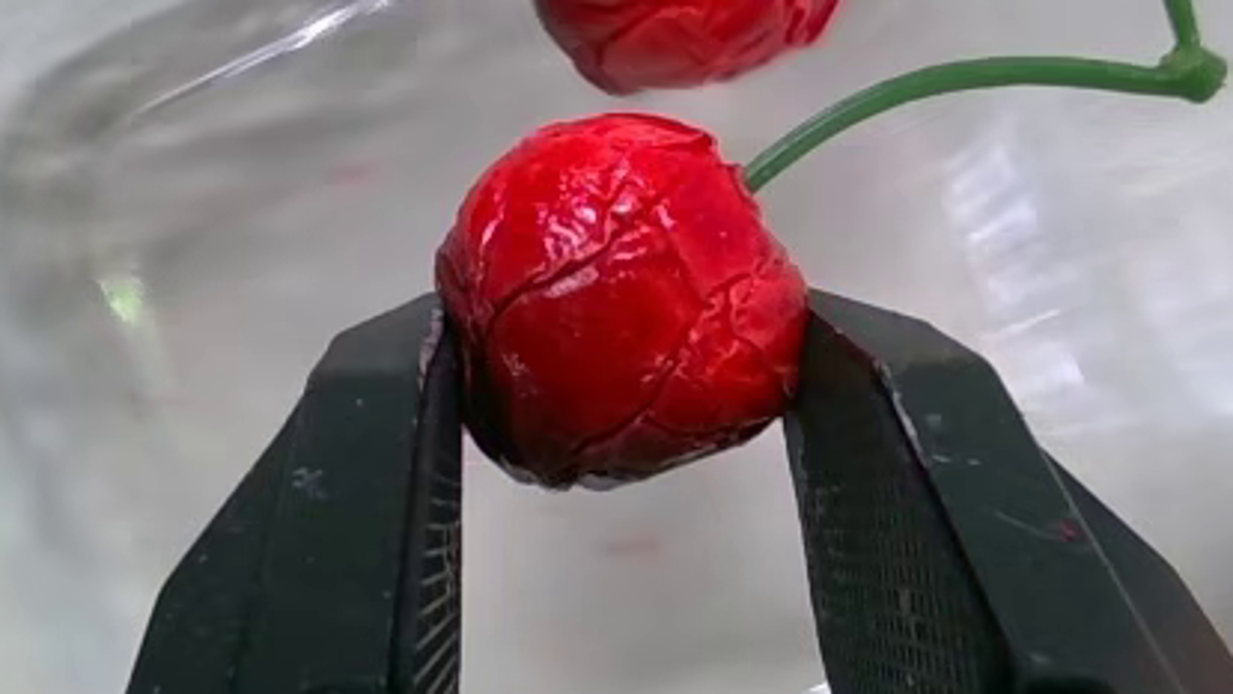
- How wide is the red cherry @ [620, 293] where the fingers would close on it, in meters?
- 0.026 m
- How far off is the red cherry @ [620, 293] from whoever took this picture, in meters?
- 0.084 m
